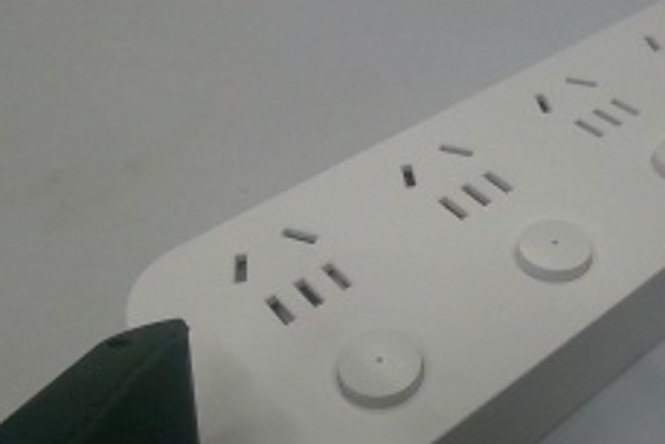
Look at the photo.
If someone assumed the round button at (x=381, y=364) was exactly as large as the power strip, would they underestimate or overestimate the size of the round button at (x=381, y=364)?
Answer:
overestimate
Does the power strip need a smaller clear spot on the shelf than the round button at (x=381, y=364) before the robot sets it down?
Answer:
no
